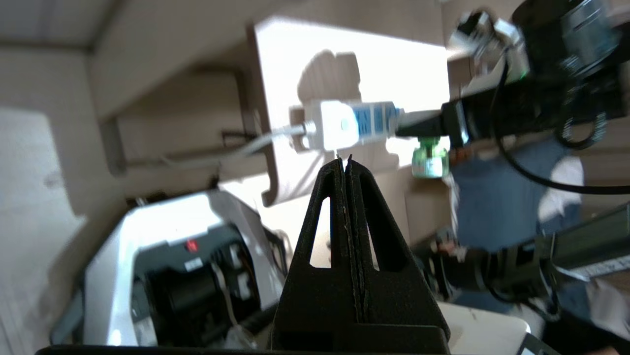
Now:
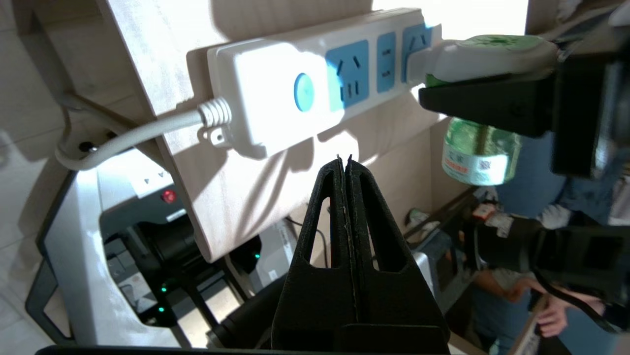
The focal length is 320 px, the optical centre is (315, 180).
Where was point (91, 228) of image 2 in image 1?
[126, 263]
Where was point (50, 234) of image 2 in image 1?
[92, 264]
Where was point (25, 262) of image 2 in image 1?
[41, 311]
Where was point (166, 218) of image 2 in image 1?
[185, 266]
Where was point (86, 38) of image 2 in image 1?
[144, 127]
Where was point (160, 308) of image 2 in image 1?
out of view
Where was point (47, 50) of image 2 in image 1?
[114, 133]
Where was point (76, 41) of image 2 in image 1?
[136, 128]
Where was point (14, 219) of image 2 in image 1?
[46, 266]
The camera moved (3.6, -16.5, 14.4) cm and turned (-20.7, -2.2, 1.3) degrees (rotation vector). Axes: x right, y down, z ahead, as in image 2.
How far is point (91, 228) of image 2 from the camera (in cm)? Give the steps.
Same point in image 1: (126, 263)
Lens distortion: small
Without the rotation = (126, 263) rotated by (20.7, 2.2, -1.3) degrees = (148, 149)
Shift in y = 149 - 228 = -79 px
Pixels from centre = 149 - 180 = -31 px
Depth = (focal length * move down - pixels from centre * move ahead) / shift = (320 * (-16.5) - (-31) * 14.4) / (-79) = (-5280 - (-446.4)) / (-79) = -4833.6 / (-79) = 61.2 cm
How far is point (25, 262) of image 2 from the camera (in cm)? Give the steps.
Same point in image 1: (41, 311)
Lens distortion: small
Without the rotation = (41, 311) rotated by (20.7, 2.2, -1.3) degrees = (82, 192)
Shift in y = 192 - 262 = -70 px
Pixels from centre = 192 - 180 = 12 px
Depth = (focal length * move down - pixels from centre * move ahead) / shift = (320 * (-16.5) - 12 * 14.4) / (-70) = (-5280 - 172.8) / (-70) = -5452.8 / (-70) = 77.9 cm
